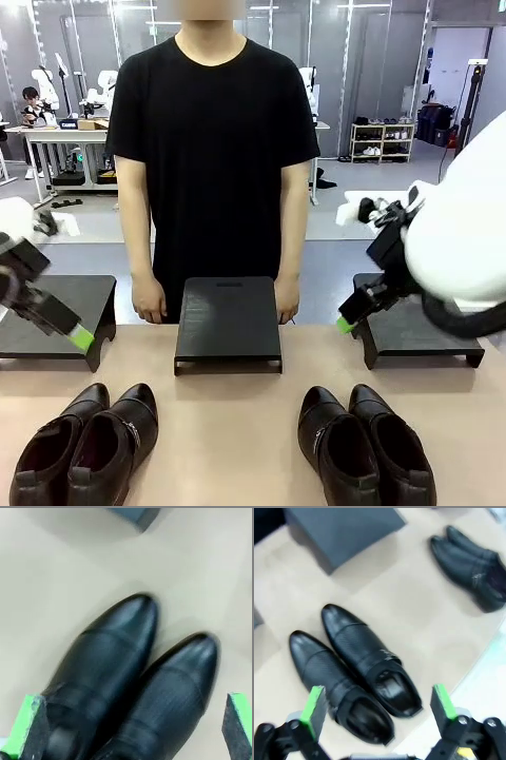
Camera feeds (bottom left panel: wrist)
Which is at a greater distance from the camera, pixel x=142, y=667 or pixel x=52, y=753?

pixel x=142, y=667

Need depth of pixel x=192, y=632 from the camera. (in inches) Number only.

15.5

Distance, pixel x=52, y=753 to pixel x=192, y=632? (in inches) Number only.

8.7

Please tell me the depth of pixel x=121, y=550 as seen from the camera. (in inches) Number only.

15.9

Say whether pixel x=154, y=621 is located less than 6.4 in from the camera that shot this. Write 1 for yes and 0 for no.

0

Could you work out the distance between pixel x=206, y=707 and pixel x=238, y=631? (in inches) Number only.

4.2

